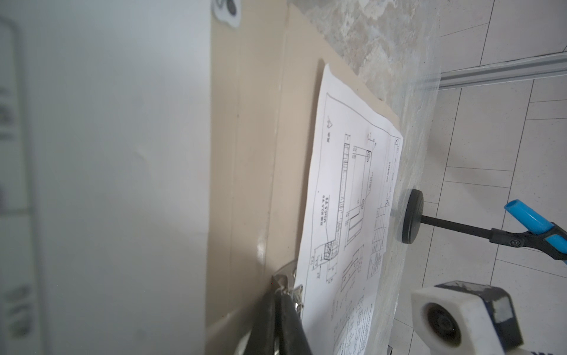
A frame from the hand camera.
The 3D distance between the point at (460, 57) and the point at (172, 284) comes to 27.5 in.
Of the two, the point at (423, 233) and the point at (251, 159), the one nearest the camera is the point at (251, 159).
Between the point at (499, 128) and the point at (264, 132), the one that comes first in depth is the point at (264, 132).
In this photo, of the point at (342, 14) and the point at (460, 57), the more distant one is the point at (460, 57).
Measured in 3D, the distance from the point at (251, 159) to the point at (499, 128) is 28.0 in.
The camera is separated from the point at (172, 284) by 2.4 in.
